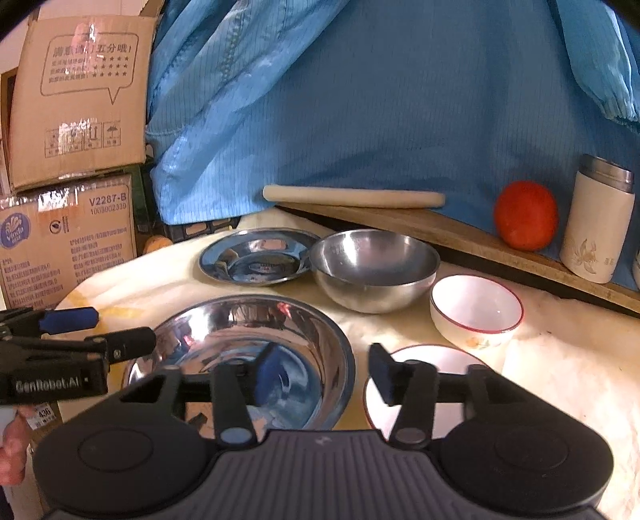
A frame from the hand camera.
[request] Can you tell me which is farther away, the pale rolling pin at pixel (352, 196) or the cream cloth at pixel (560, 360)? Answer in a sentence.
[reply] Of the pale rolling pin at pixel (352, 196) and the cream cloth at pixel (560, 360), the one farther from the camera is the pale rolling pin.
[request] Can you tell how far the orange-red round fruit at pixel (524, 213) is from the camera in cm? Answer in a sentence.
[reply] The depth of the orange-red round fruit at pixel (524, 213) is 24.0 cm.
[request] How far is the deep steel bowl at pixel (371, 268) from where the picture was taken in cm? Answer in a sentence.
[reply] The distance between the lens and the deep steel bowl at pixel (371, 268) is 32.2 cm.
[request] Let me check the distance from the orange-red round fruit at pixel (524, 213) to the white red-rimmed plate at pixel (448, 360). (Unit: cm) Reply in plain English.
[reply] Straight-line distance, the orange-red round fruit at pixel (524, 213) to the white red-rimmed plate at pixel (448, 360): 16.9 cm.
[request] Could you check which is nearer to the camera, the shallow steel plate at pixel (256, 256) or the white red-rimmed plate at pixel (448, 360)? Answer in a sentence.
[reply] Comparing how far the shallow steel plate at pixel (256, 256) and the white red-rimmed plate at pixel (448, 360) are from the camera, the nearer is the white red-rimmed plate.
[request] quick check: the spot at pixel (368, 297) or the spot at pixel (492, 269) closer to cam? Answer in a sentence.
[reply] From the camera's viewpoint, the closer of the spot at pixel (368, 297) and the spot at pixel (492, 269) is the spot at pixel (368, 297).
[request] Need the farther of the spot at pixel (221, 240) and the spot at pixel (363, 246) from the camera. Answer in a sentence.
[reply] As for the spot at pixel (221, 240) and the spot at pixel (363, 246), the farther away is the spot at pixel (221, 240).
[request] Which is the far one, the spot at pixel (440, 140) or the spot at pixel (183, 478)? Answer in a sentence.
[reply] Of the spot at pixel (440, 140) and the spot at pixel (183, 478), the one farther from the camera is the spot at pixel (440, 140).
